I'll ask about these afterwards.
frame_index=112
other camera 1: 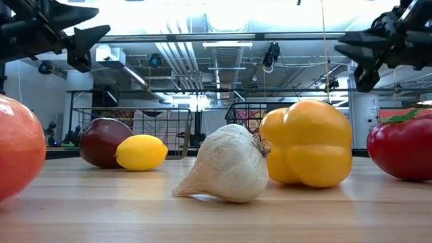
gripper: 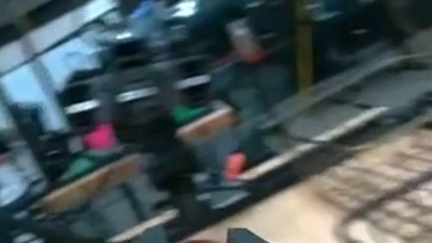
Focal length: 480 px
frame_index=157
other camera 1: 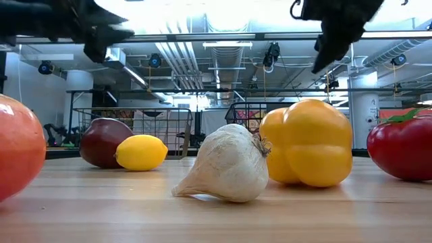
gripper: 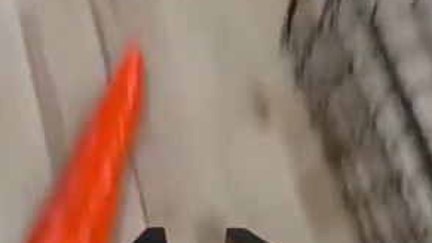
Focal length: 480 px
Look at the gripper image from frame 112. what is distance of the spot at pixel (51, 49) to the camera 3.66 m.
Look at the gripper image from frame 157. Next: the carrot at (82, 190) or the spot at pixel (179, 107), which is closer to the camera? The carrot at (82, 190).
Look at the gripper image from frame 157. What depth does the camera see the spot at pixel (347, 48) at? 0.30 m.
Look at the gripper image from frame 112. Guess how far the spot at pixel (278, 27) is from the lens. 4.40 m.
